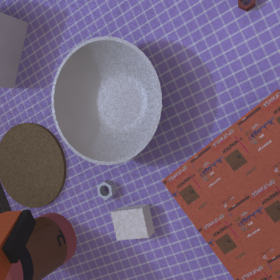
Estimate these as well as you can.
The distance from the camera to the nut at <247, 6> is 8.9 inches.
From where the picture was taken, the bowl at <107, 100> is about 11.4 inches away.
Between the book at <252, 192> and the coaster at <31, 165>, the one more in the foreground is the book.
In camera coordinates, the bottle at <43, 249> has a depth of 11.2 inches.
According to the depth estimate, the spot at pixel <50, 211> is 13.3 inches from the camera.
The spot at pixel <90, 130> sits 11.5 inches from the camera.
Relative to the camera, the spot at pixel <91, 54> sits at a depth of 10.8 inches.
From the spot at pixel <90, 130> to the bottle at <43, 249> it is 4.6 inches.
